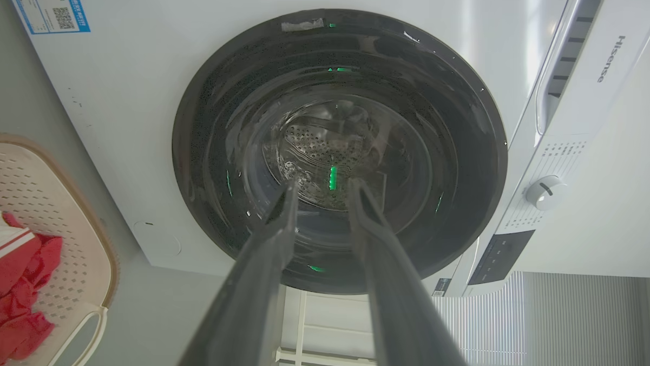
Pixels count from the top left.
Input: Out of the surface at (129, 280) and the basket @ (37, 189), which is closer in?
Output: basket @ (37, 189)
